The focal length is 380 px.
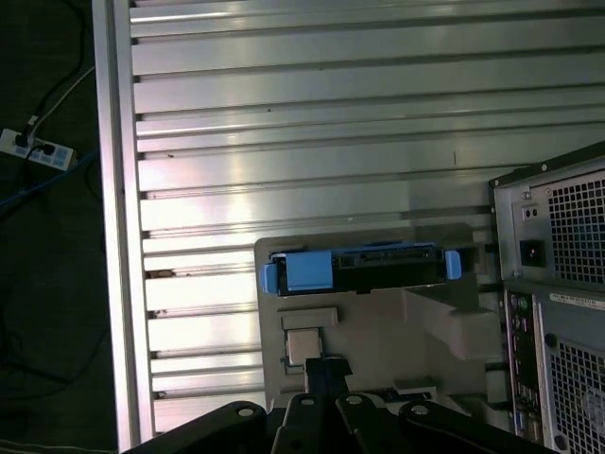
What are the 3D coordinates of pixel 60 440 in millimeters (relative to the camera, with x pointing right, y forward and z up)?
(-759, 1171, -660)

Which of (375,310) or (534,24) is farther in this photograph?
(534,24)

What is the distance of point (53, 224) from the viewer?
1195mm

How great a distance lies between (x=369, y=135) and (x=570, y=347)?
25.1 centimetres

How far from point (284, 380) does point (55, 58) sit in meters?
1.379

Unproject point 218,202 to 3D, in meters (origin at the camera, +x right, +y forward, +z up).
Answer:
(-0.082, 0.379, 0.029)

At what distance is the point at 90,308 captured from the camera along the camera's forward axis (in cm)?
118.8

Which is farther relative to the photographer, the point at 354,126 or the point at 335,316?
the point at 354,126

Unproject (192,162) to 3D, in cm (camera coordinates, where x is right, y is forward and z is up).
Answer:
(-11.0, 38.1, 7.0)

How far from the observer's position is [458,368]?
14.48 inches

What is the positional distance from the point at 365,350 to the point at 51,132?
1295mm

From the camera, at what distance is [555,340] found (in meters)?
0.296

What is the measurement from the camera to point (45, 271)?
3.898ft

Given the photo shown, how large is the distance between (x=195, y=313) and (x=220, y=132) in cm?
18.4

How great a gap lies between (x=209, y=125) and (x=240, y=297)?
17.8 centimetres

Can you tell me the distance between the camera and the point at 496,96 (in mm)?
388

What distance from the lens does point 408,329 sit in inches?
14.50

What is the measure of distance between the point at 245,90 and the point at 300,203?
0.130 m

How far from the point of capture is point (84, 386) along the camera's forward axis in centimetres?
117.9

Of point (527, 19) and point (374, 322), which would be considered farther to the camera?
point (527, 19)

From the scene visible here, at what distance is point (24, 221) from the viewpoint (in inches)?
46.93
